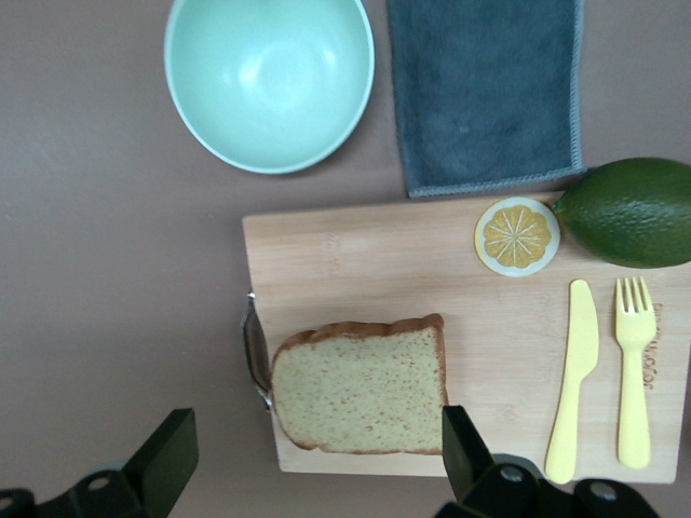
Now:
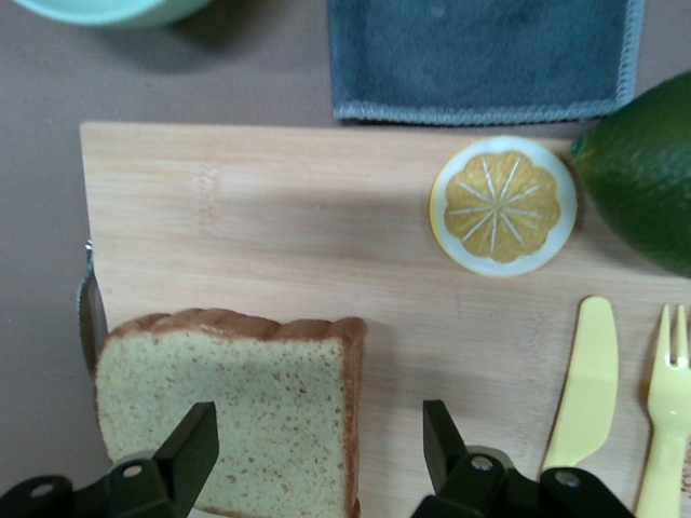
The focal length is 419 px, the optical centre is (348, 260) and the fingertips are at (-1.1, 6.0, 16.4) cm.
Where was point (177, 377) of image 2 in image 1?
[329, 368]
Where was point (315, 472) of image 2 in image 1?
[425, 413]
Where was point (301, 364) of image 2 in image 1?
[410, 346]
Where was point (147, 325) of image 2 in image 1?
[305, 339]
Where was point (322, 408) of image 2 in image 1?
[426, 371]
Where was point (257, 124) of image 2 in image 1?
[359, 204]
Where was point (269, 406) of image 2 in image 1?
[391, 376]
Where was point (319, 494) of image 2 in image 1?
[428, 427]
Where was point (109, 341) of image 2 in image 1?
[280, 353]
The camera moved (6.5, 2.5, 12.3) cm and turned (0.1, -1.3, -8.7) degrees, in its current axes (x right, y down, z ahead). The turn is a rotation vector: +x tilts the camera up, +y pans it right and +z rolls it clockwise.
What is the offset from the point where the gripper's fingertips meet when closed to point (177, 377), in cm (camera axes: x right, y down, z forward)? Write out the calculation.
Match in image 1: (329, 368)
Lens distortion: small
Corrected for the turn = (329, 368) rotated by (-0.1, 1.3, 8.7) degrees = (322, 365)
Shift in x = 322 - 177 = 145 px
Pixels from centre = 322 - 348 = -26 px
Depth = (focal length · move right - pixels from centre · move ahead) / shift = (419 · 6.5 - (-26) · 12.3) / 145 = (2723.5 - (-319.8)) / 145 = 3043.3 / 145 = 21.0 cm
Right of the camera = (x - centre x) · depth / focal length = (177 - 348) · 21.0 / 419 = -8.6 cm
Down from the camera = (y - centre y) · depth / focal length = (377 - 260) · 21.0 / 419 = 5.9 cm
Offset = (right, down, depth) - fingertips = (-8.6, 5.9, 21.0) - (-1.1, 6.0, 16.4) = (-7.5, -0.1, 4.6) cm
Between the fingers? no
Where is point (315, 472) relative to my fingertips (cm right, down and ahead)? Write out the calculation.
Match in image 1: (425, 413)
Lens distortion: small
Corrected for the turn = (425, 413) rotated by (-0.1, 1.3, 8.7) degrees = (411, 425)
Shift in x = 411 - 315 = 96 px
Pixels from centre = 411 - 348 = 63 px
Depth = (focal length · move right - pixels from centre · move ahead) / shift = (419 · 6.5 - 63 · 12.3) / 96 = (2723.5 - 774.9) / 96 = 1948.6 / 96 = 20.3 cm
Right of the camera = (x - centre x) · depth / focal length = (315 - 348) · 20.3 / 419 = -1.6 cm
Down from the camera = (y - centre y) · depth / focal length = (472 - 260) · 20.3 / 419 = 10.3 cm
Offset = (right, down, depth) - fingertips = (-1.6, 10.3, 20.3) - (-1.1, 6.0, 16.4) = (-0.5, 4.3, 3.9) cm
Between the fingers? no
